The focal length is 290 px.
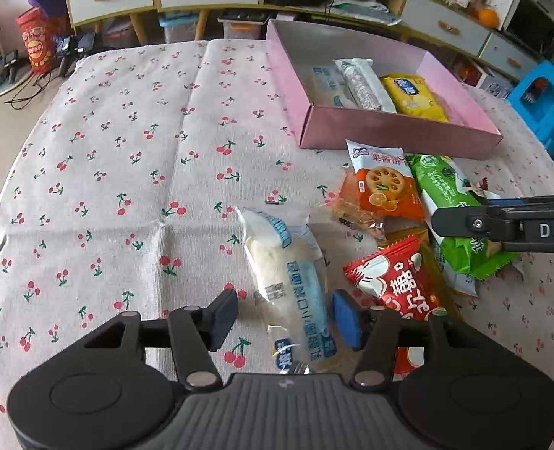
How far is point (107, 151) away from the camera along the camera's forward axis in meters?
0.21

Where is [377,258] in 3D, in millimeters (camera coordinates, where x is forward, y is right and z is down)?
(164, 61, 20)

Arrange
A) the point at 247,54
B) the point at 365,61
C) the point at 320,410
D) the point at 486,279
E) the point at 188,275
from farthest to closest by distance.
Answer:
1. the point at 247,54
2. the point at 365,61
3. the point at 486,279
4. the point at 188,275
5. the point at 320,410

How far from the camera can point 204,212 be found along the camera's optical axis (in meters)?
0.19

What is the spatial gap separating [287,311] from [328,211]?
0.287ft

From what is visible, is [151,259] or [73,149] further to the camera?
[73,149]

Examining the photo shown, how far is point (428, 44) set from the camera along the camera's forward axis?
3.587 ft

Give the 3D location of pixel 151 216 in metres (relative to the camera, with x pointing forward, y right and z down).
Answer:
(0.183, -0.086, -0.006)

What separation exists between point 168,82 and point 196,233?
0.20m

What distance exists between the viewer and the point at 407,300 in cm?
14.3

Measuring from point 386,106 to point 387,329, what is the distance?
8.38 inches

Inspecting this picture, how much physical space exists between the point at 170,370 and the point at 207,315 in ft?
0.21

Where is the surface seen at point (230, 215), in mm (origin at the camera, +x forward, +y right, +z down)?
(190, -32, -6)

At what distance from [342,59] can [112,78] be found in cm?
28.2

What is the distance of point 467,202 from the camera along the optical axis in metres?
0.16

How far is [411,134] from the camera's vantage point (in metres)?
0.23

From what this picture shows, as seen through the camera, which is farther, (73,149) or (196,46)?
(196,46)

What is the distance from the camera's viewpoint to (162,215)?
0.605 ft

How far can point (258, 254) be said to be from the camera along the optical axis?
151mm

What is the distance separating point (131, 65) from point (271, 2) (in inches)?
32.06

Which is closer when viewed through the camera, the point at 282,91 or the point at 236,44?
the point at 282,91

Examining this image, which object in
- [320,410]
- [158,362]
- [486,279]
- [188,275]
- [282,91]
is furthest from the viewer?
[282,91]

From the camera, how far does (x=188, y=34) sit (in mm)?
910
